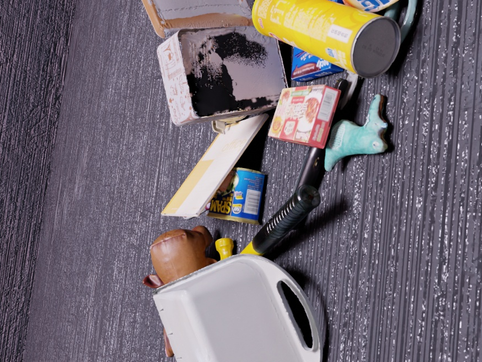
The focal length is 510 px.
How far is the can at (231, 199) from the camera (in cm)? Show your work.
Edges: (206, 205), (259, 214)
True size ≈ 8.7 cm
Apparent size = √((259 - 206)² + (214 - 205)²) = 54 px
Distance = focal length × true size / apparent size = 510 × 8.7 / 54 = 82.2 cm
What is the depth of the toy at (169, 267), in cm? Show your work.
Edges: (212, 238), (164, 342)
True size ≈ 19.5 cm
Apparent size = √((212 - 164)² + (342 - 238)²) = 115 px
Distance = focal length × true size / apparent size = 510 × 19.5 / 115 = 86.5 cm
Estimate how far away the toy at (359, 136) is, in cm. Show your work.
Edges: (381, 95), (326, 170)
True size ≈ 11.3 cm
Apparent size = √((381 - 326)² + (170 - 95)²) = 93 px
Distance = focal length × true size / apparent size = 510 × 11.3 / 93 = 62.0 cm
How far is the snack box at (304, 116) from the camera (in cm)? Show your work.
Edges: (317, 84), (299, 144)
True size ≈ 8.4 cm
Apparent size = √((317 - 299)² + (144 - 84)²) = 63 px
Distance = focal length × true size / apparent size = 510 × 8.4 / 63 = 68.0 cm
